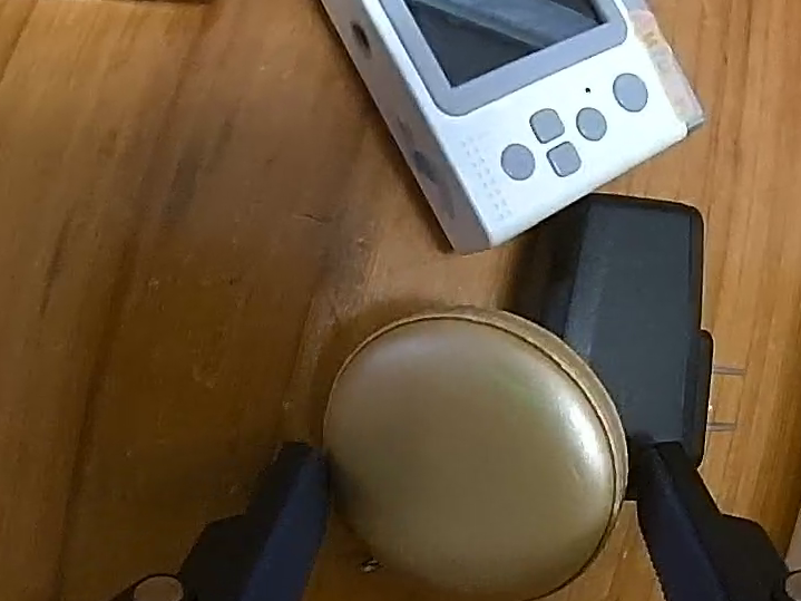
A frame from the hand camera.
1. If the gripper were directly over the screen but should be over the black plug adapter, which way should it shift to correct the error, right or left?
Right.
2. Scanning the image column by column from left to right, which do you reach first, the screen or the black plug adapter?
The screen.
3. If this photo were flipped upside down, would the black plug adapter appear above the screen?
Yes.
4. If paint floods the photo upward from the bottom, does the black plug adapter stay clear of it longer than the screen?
No.
